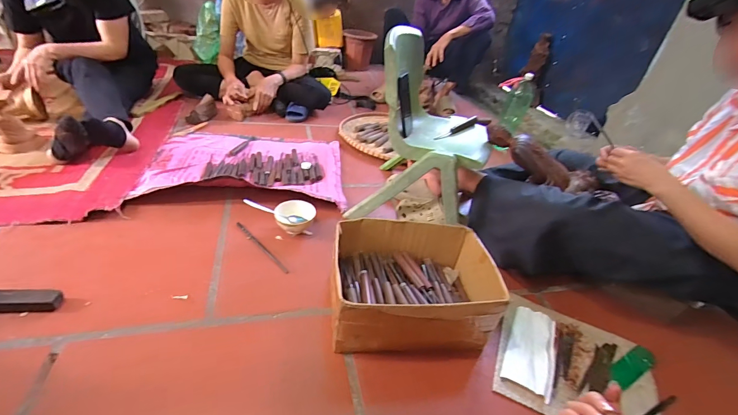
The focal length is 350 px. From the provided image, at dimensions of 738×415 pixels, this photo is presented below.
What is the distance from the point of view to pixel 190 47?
7.460ft

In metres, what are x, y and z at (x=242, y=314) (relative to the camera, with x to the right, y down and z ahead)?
(-0.265, 0.225, 0.733)

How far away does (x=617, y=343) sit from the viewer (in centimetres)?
80.0

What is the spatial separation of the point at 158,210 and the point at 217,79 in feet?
3.410

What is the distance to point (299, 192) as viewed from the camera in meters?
1.034

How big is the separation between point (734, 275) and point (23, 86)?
2.225 metres

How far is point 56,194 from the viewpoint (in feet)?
3.171

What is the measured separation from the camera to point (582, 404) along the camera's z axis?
40.4 cm

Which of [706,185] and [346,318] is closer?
[346,318]

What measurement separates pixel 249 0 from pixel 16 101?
101.5cm

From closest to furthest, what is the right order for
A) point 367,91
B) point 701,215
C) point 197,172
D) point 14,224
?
point 701,215 → point 14,224 → point 197,172 → point 367,91

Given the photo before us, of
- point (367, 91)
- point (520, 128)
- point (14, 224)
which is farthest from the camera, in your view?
point (367, 91)

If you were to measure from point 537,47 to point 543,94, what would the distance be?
281mm

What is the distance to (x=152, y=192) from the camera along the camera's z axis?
0.990 m

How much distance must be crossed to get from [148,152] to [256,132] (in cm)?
41.7

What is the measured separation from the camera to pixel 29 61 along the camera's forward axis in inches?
50.71

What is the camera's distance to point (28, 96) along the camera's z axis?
50.66 inches

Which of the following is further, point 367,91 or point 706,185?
point 367,91

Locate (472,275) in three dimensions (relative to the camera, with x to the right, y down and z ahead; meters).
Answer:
(0.242, 0.157, 0.812)

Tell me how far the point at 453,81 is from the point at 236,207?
1.606 metres

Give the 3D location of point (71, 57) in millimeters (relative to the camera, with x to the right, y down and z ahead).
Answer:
(-1131, -569, 1333)

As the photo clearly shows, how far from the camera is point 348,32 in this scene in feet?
8.693

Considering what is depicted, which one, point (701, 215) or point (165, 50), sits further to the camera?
point (165, 50)
